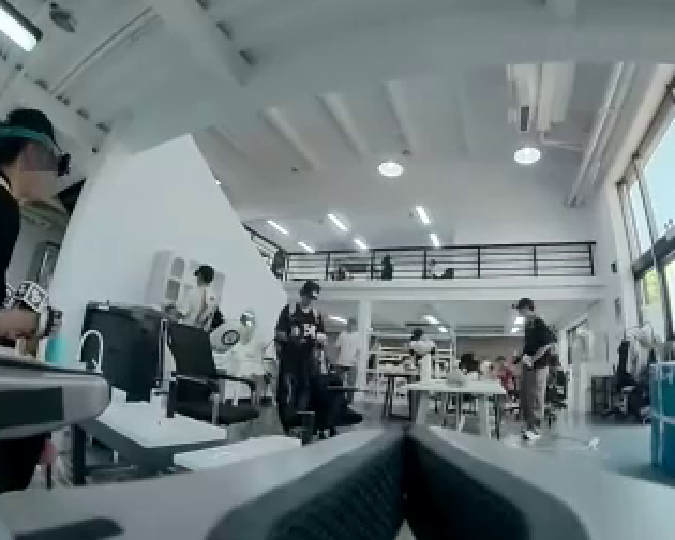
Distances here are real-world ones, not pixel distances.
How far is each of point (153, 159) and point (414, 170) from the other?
520.8 centimetres

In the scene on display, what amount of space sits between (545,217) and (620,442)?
4.564 m

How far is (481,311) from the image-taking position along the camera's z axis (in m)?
6.228

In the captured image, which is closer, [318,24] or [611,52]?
[611,52]

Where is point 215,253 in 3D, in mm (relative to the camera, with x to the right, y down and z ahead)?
(-1843, -238, 4895)

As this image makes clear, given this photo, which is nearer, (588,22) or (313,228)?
(588,22)

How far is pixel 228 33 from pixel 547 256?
635.8 centimetres

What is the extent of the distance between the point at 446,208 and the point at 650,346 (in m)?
4.656

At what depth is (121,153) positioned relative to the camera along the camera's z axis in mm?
2865

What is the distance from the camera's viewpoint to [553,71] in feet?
12.402

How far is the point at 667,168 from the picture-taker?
3.082 metres

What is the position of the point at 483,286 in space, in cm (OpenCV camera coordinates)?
(291.2, 33.1, 605.7)

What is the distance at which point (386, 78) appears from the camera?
166.0 cm

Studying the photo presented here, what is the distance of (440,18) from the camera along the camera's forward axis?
1437 millimetres

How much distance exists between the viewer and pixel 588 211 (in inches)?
210.47

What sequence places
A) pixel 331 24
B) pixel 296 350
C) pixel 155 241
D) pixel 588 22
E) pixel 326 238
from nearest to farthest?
pixel 588 22, pixel 331 24, pixel 296 350, pixel 155 241, pixel 326 238

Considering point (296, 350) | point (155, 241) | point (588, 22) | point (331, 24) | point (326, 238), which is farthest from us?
point (326, 238)

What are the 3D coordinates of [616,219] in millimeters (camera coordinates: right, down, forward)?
(5124, -972, 4609)

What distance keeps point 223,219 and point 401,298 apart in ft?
12.454

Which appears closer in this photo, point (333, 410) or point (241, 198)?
point (333, 410)

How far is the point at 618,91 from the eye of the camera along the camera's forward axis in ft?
10.659

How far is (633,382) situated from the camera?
3611 millimetres

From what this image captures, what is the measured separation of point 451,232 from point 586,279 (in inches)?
117.09
